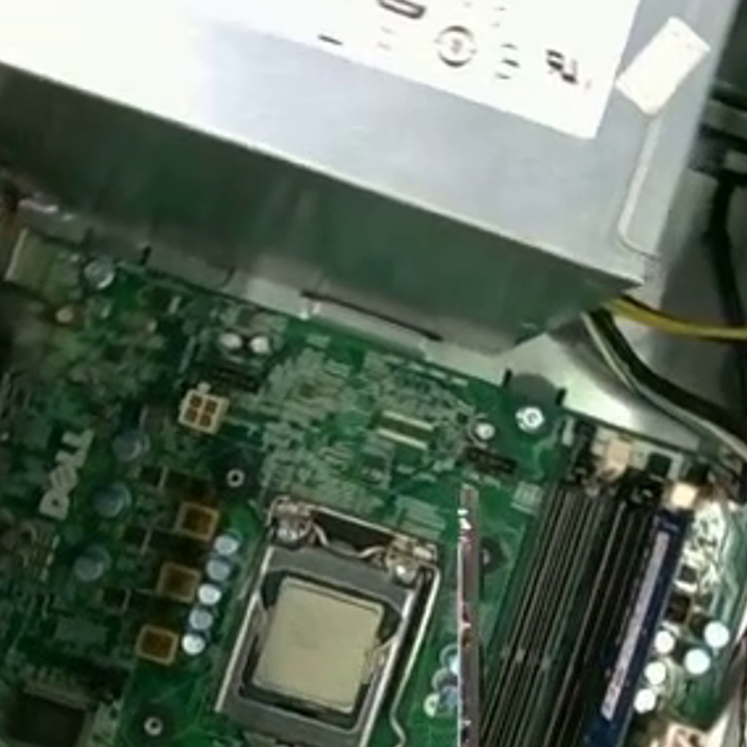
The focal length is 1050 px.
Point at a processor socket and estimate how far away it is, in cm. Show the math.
Position in the image: (330, 629)
Endpoints: (298, 746), (362, 521)
Size in the image = sqrt((362 - 298)^2 + (746 - 521)^2) = 234 px
Actual size ≈ 6.7 cm
Depth = focal length * actual size / size in the image = 1050 * 6.7 / 234 = 30.1 cm
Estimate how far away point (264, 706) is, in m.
0.299
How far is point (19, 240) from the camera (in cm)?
27.6
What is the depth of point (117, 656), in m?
0.301
